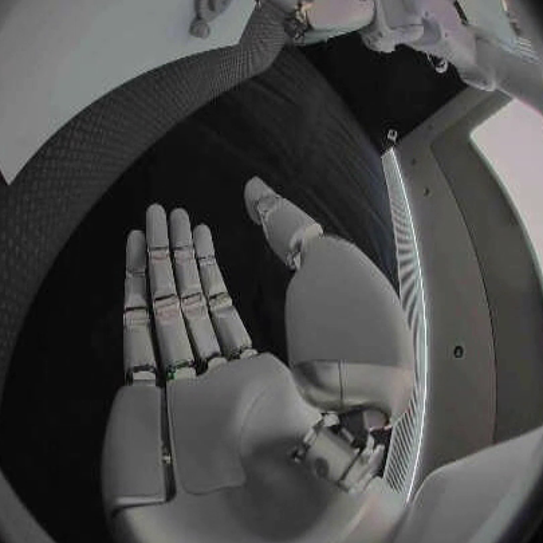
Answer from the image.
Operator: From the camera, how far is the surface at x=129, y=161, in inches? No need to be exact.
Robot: 7 in
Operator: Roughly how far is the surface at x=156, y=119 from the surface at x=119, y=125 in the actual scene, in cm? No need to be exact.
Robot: 8 cm
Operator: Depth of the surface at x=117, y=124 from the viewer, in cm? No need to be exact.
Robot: 12 cm
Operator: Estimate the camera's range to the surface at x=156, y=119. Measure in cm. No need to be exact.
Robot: 19 cm
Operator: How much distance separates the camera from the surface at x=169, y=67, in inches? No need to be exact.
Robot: 5 in
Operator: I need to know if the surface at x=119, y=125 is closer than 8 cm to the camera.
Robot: no
